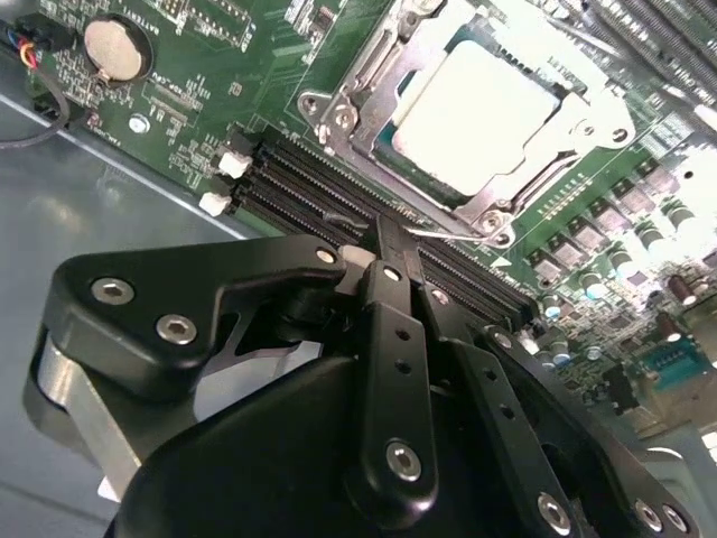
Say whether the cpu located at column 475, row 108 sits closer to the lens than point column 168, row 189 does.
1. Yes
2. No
1

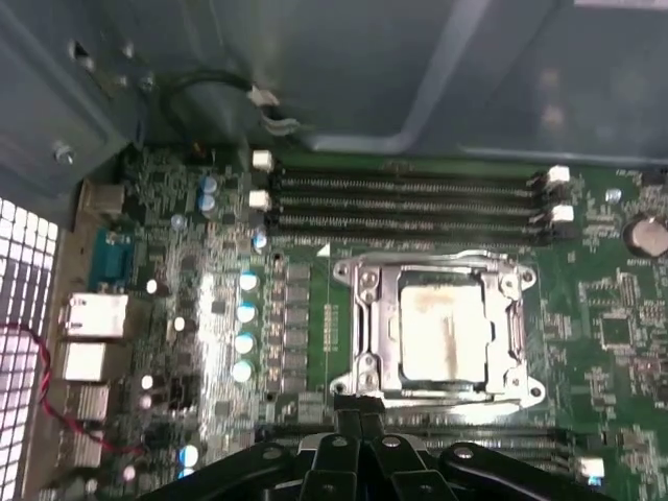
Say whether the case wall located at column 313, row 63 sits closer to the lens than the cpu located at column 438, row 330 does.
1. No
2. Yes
2

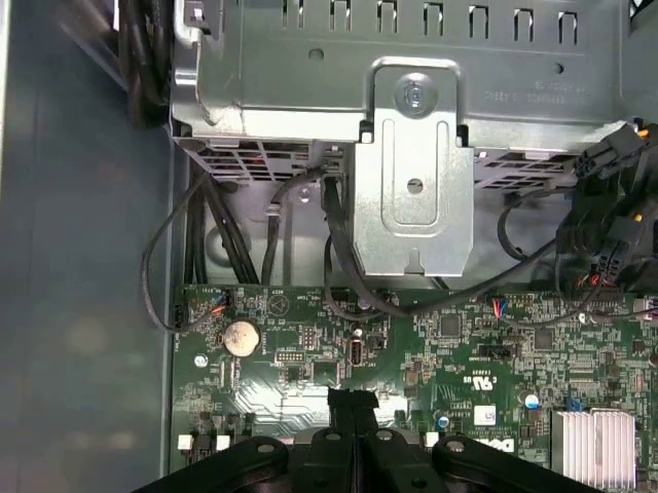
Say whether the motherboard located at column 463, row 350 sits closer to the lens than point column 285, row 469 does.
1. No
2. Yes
1

